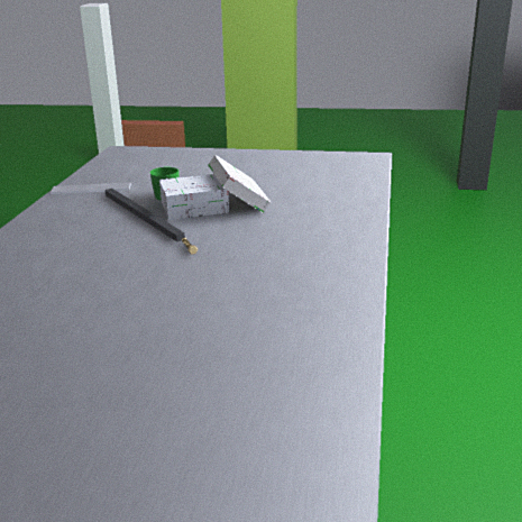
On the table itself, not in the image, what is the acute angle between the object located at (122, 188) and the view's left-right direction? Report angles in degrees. around 5 degrees
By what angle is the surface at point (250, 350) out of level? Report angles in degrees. around 0 degrees
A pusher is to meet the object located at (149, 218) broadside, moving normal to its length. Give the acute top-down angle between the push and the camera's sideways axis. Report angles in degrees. around 35 degrees
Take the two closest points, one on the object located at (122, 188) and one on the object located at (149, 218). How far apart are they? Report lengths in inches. around 0.6 inches
